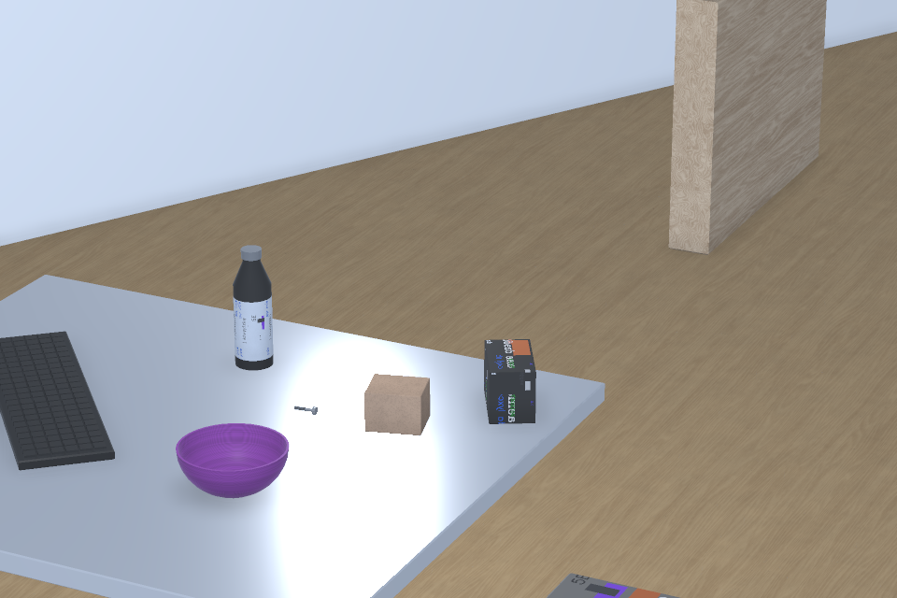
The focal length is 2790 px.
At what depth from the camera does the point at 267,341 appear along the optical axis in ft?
13.257

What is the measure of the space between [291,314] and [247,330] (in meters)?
2.026

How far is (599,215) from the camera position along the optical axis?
6.620 meters

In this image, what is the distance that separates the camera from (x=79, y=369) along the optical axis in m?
4.015

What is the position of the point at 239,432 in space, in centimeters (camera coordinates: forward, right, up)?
(373.6, -28.0, -17.9)

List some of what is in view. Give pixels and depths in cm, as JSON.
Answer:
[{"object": "box", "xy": [397, 405], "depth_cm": 382.7}]

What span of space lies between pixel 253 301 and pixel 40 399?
33.7cm

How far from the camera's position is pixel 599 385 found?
3.998 m

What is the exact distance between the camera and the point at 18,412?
3870 millimetres

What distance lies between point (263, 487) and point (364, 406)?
9.85 inches

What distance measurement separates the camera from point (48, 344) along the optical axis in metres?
4.094

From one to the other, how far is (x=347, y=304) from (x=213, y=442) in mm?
2382

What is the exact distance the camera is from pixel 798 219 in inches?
259.72

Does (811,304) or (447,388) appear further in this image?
(811,304)

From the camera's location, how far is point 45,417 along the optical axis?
385.5 centimetres

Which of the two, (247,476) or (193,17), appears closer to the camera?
(247,476)

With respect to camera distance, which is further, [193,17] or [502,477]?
[193,17]

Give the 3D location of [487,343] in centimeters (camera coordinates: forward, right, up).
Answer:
(394.0, 5.5, -6.3)
